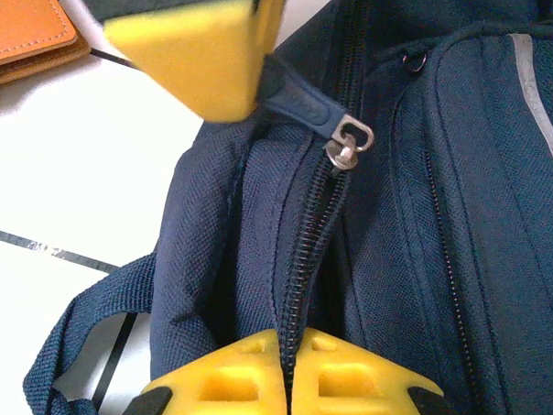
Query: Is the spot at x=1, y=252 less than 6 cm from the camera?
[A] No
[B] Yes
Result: [A] No
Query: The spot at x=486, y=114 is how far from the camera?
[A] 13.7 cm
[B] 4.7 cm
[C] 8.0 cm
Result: [A] 13.7 cm
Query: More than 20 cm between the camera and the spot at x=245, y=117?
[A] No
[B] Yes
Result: [A] No
